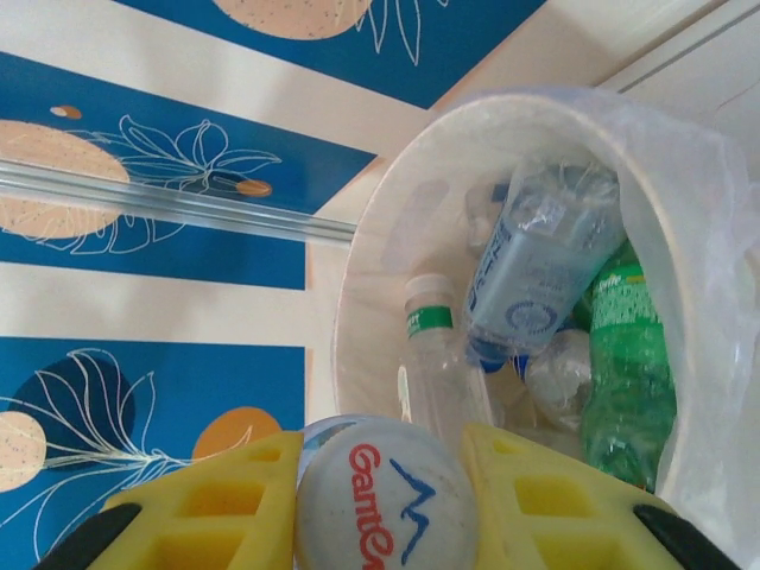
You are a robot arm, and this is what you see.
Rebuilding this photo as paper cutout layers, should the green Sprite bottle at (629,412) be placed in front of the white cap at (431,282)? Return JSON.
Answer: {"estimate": "yes"}
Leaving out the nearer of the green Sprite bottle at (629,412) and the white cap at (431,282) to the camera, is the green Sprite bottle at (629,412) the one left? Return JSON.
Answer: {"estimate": "no"}
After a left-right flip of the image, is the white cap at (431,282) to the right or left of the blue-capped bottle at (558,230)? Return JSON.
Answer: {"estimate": "right"}
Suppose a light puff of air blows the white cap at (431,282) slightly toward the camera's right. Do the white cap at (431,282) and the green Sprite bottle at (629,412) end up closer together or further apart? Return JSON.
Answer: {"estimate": "closer together"}
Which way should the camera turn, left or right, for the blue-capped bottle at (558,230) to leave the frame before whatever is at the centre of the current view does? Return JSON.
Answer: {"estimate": "left"}
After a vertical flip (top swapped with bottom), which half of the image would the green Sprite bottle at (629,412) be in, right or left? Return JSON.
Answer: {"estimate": "right"}
